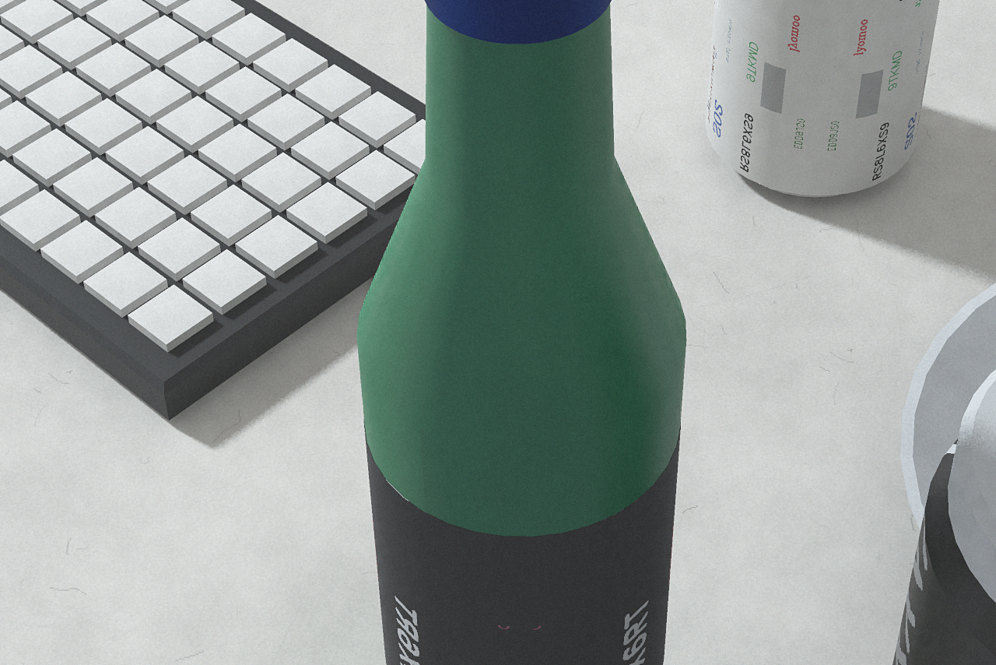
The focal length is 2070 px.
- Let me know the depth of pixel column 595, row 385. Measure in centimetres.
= 35.2
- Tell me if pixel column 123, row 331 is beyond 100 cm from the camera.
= No
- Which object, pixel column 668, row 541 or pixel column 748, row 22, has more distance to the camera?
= pixel column 748, row 22
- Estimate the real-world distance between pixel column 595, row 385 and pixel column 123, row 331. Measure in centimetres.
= 23.1
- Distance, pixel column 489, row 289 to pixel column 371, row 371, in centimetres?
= 3.5
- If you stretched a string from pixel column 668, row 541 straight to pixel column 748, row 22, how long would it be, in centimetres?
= 20.8
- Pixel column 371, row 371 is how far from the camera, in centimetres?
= 36.6
